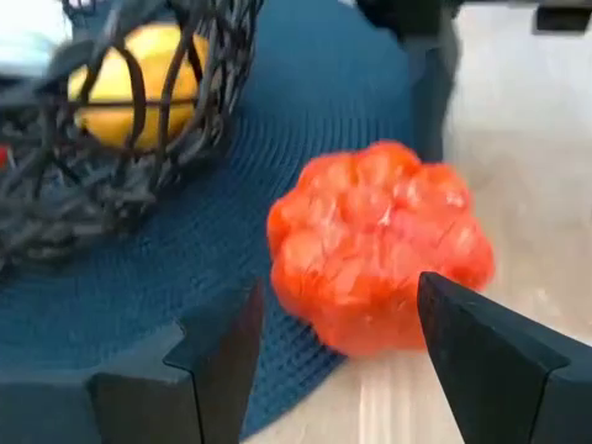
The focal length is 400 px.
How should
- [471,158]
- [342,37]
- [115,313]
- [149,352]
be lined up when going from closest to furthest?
1. [149,352]
2. [115,313]
3. [471,158]
4. [342,37]

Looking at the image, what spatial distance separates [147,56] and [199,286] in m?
0.107

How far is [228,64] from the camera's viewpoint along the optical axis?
0.164 meters

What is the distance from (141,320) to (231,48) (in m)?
0.121

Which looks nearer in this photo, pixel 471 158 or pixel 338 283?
pixel 338 283

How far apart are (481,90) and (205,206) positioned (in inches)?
6.66

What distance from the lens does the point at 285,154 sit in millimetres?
218

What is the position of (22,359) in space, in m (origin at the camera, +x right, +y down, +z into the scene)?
(-0.119, 0.060, 0.173)

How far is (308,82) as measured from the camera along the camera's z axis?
249 millimetres

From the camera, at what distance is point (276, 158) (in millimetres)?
217

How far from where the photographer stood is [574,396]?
0.052 metres

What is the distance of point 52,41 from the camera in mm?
262

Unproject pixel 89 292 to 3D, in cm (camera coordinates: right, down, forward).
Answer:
(-9.7, 3.3, 18.7)

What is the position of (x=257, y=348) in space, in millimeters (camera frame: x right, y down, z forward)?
(-10, 31, 99)

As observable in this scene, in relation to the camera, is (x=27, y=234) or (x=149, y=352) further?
(x=27, y=234)

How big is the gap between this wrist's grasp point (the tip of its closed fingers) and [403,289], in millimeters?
24

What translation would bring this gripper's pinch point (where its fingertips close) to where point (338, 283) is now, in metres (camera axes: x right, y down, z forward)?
(0.001, -0.001, 0.014)

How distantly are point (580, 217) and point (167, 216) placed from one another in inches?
7.70

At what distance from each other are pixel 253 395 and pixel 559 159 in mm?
181

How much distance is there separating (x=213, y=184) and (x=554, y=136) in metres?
0.179

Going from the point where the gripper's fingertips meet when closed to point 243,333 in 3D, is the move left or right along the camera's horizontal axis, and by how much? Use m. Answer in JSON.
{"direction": "left", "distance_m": 0.023}

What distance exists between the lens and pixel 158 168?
157 millimetres

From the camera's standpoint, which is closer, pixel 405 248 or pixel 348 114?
pixel 405 248

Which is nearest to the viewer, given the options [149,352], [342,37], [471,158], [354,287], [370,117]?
[149,352]

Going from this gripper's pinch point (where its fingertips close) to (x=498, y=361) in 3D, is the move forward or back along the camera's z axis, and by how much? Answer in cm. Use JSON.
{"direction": "back", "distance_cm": 4.1}

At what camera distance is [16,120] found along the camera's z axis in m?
0.100

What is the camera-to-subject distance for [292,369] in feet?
0.510
